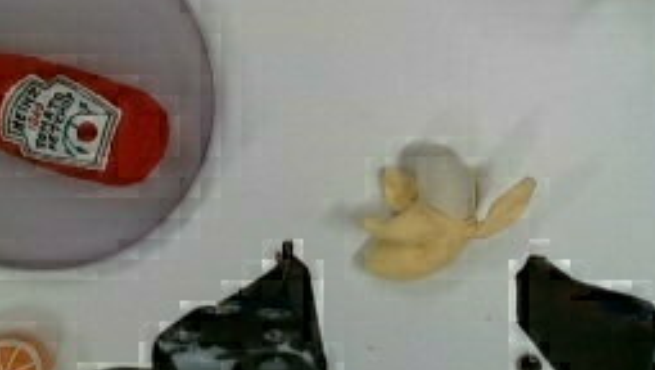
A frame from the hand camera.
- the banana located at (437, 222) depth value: 587 mm
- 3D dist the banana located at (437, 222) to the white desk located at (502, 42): 141 mm
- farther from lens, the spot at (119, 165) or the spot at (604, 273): the spot at (604, 273)
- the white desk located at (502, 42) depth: 593 mm
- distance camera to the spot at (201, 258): 578 mm
